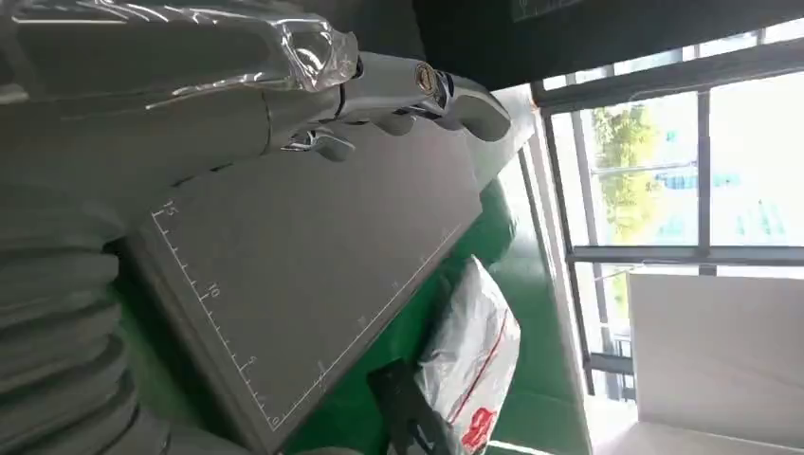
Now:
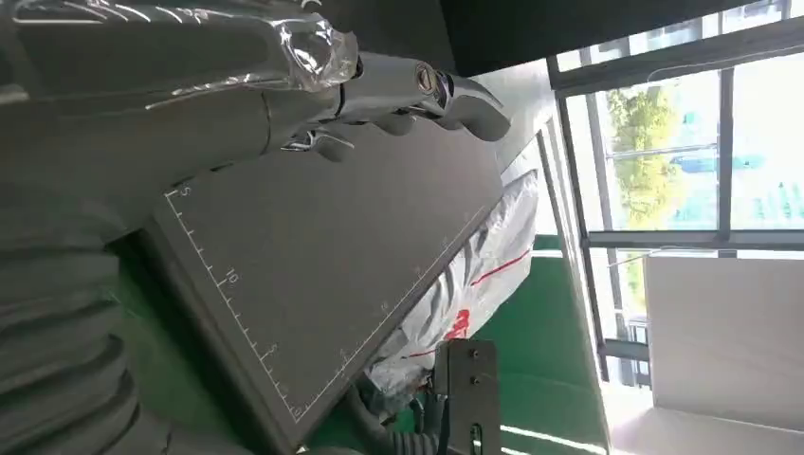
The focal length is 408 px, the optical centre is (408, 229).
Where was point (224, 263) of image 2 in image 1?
[206, 278]
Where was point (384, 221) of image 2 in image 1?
[363, 238]
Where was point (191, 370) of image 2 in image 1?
[172, 380]
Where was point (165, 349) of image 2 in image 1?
[147, 360]
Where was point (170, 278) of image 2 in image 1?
[154, 292]
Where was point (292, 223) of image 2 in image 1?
[273, 239]
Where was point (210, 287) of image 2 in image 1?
[192, 301]
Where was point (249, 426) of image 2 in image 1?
[228, 435]
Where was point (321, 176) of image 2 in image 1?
[303, 195]
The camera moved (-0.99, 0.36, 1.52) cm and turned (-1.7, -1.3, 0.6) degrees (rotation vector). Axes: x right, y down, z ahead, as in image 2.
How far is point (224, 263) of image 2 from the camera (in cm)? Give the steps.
In image 1: (206, 278)
Lens distortion: small
Without the rotation = (206, 278) rotated by (1.7, 1.3, -0.6) degrees = (218, 267)
Shift in x = 218 − 224 = -6 px, too small to triangulate
Depth by eye ≈ 21.8 cm
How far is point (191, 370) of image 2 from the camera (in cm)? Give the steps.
In image 1: (172, 380)
Lens distortion: small
Without the rotation = (172, 380) rotated by (1.7, 1.3, -0.6) degrees = (188, 367)
Shift in x = 188 − 191 = -3 px, too small to triangulate
Depth by eye ≈ 23.1 cm
